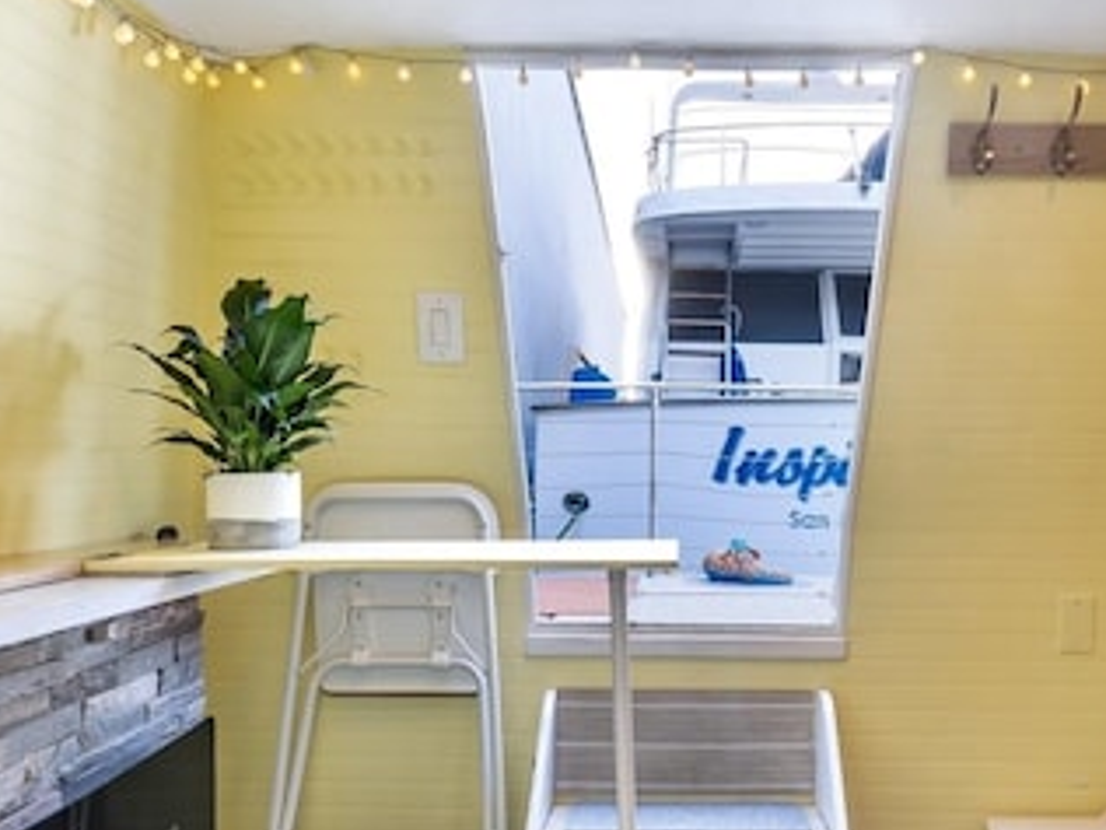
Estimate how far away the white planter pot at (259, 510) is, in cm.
189.6
